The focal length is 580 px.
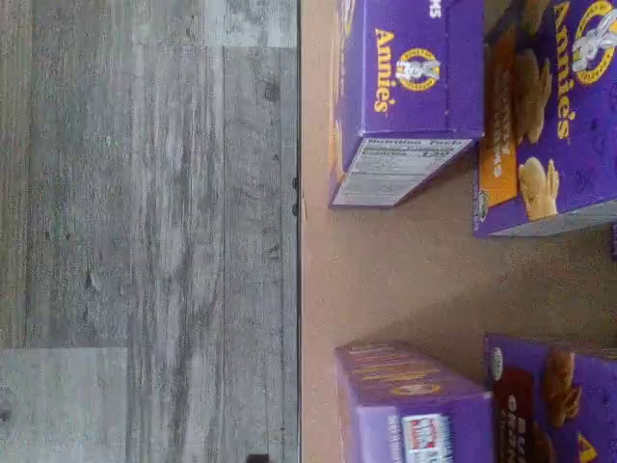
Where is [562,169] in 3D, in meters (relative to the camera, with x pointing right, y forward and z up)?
(0.117, 0.279, 0.035)

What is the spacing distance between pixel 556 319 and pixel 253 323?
0.23 metres

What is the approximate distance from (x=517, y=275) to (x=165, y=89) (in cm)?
31.5

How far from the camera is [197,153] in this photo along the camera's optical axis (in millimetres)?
481

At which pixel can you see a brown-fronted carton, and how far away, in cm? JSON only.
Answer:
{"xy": [545, 406], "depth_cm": 30.4}

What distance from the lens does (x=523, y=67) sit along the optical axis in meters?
0.33

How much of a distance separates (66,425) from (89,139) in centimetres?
22.8

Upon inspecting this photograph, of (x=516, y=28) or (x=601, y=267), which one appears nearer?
(x=516, y=28)

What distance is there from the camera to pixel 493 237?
41.4 centimetres

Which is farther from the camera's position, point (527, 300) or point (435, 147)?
point (527, 300)

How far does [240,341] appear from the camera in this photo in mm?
470

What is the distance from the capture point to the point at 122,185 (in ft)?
1.56

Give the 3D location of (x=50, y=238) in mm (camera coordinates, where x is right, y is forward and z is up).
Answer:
(-214, 470, 3)

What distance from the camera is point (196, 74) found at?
48.6 centimetres

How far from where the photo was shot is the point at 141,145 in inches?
18.86

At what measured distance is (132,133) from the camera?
48.0cm

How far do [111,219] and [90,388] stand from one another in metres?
0.13

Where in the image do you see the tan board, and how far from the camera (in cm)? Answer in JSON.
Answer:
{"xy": [367, 269], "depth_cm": 41.0}

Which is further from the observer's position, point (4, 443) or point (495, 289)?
point (4, 443)
